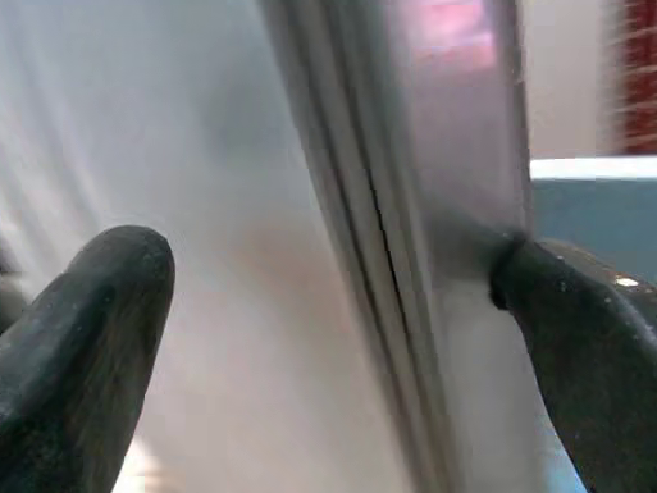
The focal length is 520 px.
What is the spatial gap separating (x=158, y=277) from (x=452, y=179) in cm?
5.3

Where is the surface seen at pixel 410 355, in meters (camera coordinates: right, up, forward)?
(0.016, -0.022, 0.104)

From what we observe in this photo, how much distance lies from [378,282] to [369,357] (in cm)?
2.1

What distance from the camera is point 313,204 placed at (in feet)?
0.307

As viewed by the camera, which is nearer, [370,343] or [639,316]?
[639,316]

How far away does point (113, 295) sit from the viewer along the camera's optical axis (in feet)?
0.230

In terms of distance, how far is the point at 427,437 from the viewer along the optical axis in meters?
0.113

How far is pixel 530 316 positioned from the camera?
0.093 meters

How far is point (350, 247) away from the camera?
9.5cm

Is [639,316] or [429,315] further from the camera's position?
[429,315]

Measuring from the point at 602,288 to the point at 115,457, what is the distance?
0.245 feet

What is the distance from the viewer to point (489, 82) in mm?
86

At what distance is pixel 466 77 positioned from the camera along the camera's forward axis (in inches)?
3.28

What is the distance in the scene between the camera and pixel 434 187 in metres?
0.086

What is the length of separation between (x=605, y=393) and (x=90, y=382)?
6.8cm

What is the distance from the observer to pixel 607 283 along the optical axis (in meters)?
0.074

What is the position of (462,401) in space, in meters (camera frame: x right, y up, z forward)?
(0.028, -0.032, 0.109)

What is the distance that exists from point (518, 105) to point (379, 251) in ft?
0.120

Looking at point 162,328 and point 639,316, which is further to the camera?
point 162,328

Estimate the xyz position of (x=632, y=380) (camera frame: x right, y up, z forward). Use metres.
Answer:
(0.039, -0.017, 0.067)
